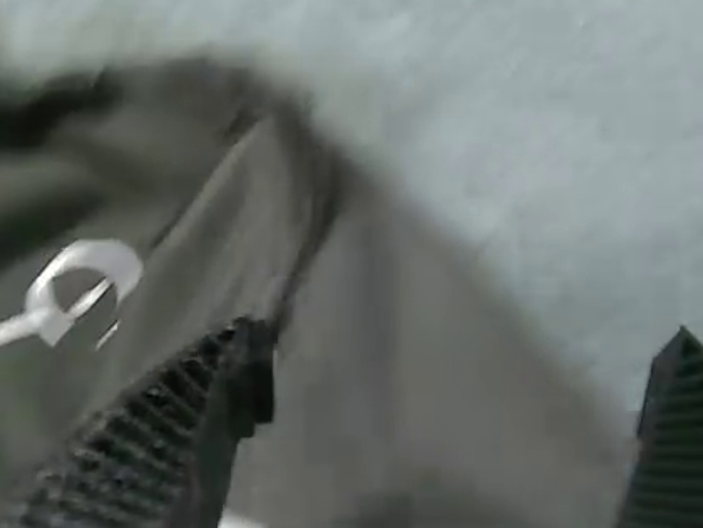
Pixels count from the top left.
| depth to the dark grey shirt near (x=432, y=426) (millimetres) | 207 |
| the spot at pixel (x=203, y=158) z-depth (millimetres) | 228 |
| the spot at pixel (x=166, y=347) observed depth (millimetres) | 223 |
